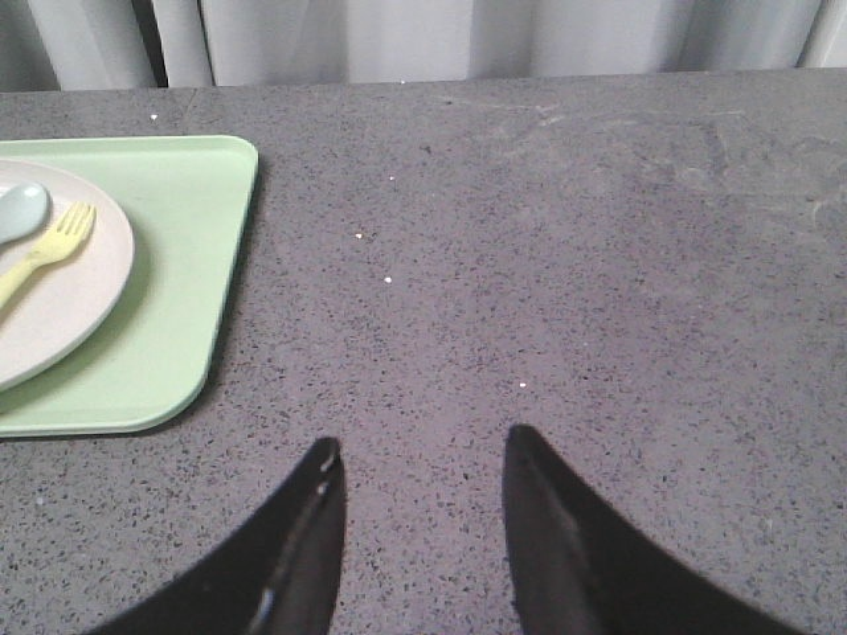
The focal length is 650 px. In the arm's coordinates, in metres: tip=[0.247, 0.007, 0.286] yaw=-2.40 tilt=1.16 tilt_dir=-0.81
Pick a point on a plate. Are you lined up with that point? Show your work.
Plate: at (69, 296)
Spot straight below the gripper: below the image
Offset right in the image ≈ -0.225 m
Offset up in the image ≈ 0.225 m
Image right, in the arm's axes = (cos(yaw), sin(yaw)) = (cos(-2.40), sin(-2.40)) = (-0.737, -0.675)
Image up, in the arm's axes = (-sin(yaw), cos(yaw)) = (0.675, -0.737)
Move = offset right × image right + offset up × image up = -0.225 × (-0.737, -0.675) + 0.225 × (0.675, -0.737) = (0.318, -0.014) m
Goal = tip + move = (0.247, 0.007) + (0.318, -0.014) = (0.565, -0.007) m
Distance to move = √(0.318² + (-0.014)²) = 0.318 m
Lined up (within 0.02 m)? 0.318 ≥ 0.02, so no
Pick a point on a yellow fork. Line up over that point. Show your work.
Yellow fork: at (69, 232)
Spot straight below the gripper: below the image
Offset right in the image ≈ -0.243 m
Offset up in the image ≈ 0.281 m
Image right, in the arm's axes = (cos(yaw), sin(yaw)) = (cos(-2.40), sin(-2.40)) = (-0.737, -0.675)
Image up, in the arm's axes = (-sin(yaw), cos(yaw)) = (0.675, -0.737)
Move = offset right × image right + offset up × image up = -0.243 × (-0.737, -0.675) + 0.281 × (0.675, -0.737) = (0.369, -0.043) m
Goal = tip + move = (0.247, 0.007) + (0.369, -0.043) = (0.616, -0.036) m
Distance to move = √(0.369² + (-0.043)²) = 0.371 m
Lined up already (within 0.02 m)? 0.371 ≥ 0.02, so no
